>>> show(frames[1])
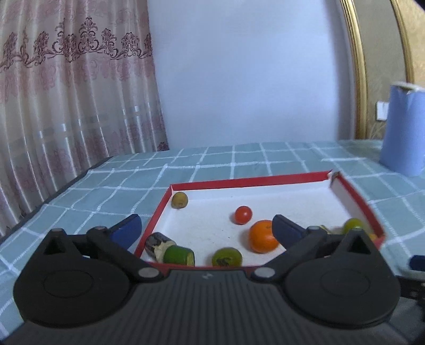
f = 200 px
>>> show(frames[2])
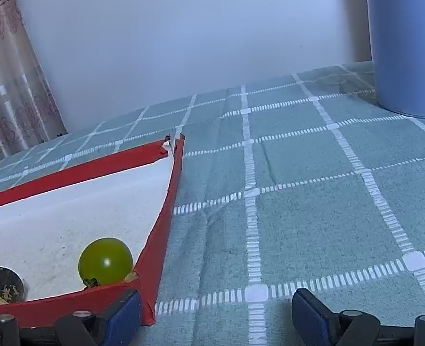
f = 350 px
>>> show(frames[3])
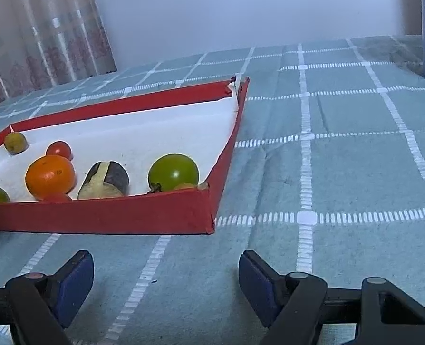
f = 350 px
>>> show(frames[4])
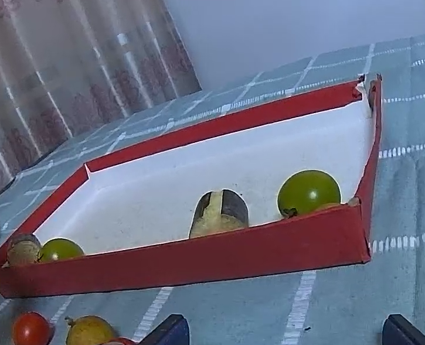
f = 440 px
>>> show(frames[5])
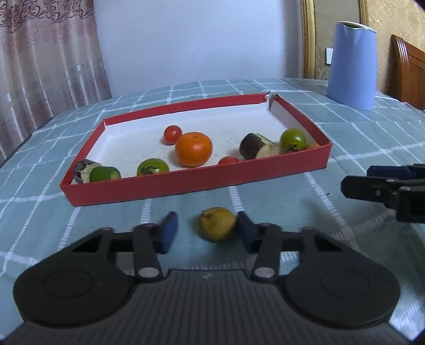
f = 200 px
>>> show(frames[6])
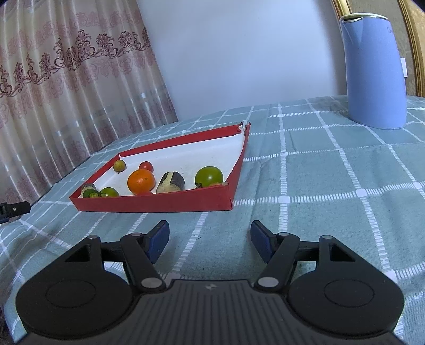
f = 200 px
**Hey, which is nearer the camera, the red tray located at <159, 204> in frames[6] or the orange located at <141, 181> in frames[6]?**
red tray

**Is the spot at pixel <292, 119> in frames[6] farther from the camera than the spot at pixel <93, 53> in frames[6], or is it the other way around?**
spot at pixel <93, 53> in frames[6]

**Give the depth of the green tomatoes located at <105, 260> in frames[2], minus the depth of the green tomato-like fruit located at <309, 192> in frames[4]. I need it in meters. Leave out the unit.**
-0.032

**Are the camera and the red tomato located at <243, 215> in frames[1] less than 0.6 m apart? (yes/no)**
Yes.

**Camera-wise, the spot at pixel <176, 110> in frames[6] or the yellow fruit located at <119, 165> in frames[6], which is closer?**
yellow fruit located at <119, 165> in frames[6]

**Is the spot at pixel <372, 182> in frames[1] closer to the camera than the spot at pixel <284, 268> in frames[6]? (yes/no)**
No.

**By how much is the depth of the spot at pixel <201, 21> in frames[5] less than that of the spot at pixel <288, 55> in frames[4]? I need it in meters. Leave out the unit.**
0.386

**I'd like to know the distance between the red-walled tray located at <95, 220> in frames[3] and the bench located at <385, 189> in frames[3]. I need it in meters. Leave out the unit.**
0.197

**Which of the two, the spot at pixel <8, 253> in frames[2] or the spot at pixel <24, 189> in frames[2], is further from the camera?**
spot at pixel <24, 189> in frames[2]

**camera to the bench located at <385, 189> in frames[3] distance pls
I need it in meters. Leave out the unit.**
0.220

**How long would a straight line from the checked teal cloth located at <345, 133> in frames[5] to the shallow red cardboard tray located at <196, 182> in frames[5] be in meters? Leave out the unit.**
0.278

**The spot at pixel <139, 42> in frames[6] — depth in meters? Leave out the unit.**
1.156

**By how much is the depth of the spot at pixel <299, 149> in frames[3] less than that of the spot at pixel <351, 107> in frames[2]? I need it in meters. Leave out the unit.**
0.104

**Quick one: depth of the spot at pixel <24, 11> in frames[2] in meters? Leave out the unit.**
1.163

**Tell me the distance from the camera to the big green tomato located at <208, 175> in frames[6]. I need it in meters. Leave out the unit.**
0.240

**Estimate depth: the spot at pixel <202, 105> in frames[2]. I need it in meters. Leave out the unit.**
0.560

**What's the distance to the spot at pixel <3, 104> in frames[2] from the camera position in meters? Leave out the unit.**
1.177

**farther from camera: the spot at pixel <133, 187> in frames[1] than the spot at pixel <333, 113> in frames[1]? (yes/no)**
No.

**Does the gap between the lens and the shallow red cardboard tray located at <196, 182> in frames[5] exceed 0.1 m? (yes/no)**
Yes.

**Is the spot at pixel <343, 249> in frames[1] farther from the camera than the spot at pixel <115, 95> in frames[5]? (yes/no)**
No.

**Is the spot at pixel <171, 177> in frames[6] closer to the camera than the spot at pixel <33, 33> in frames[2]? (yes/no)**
Yes.

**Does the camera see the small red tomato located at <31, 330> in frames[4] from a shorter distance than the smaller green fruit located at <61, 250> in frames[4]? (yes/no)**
Yes.

